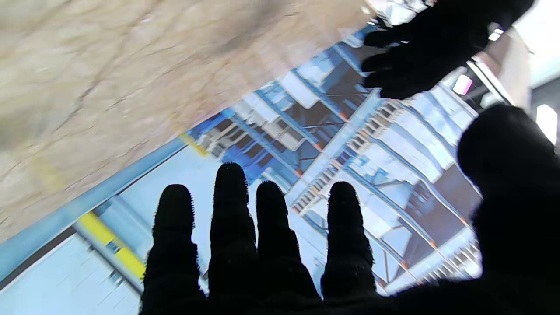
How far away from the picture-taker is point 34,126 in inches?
8.31

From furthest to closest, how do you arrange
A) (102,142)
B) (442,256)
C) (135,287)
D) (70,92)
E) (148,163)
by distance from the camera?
(442,256), (148,163), (135,287), (102,142), (70,92)

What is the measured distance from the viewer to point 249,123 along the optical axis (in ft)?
1.823

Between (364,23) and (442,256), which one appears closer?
(442,256)

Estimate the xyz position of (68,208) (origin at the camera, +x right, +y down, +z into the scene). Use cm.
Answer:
(-33.2, 8.1, 37.1)

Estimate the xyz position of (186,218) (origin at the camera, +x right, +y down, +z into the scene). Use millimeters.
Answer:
(-44, 30, 114)

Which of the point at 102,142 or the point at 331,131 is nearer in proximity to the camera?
the point at 102,142

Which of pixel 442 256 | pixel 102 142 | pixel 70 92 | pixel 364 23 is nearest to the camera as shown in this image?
pixel 70 92

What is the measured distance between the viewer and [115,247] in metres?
0.379

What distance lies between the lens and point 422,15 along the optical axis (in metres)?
0.274

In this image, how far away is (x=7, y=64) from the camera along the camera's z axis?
0.155 meters

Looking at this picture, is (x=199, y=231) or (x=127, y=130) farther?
(x=199, y=231)

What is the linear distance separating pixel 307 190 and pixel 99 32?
0.435 meters

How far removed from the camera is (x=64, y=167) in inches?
11.56

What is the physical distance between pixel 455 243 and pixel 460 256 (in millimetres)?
32

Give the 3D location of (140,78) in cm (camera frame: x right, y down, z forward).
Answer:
(-15.3, -8.6, 26.1)

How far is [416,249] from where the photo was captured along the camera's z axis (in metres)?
0.552

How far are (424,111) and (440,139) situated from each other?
109 mm

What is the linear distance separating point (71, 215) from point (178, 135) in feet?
0.704

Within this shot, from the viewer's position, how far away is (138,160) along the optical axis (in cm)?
43.6

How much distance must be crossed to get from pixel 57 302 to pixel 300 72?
688mm

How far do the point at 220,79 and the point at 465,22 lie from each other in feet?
1.085

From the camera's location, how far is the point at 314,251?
475 mm
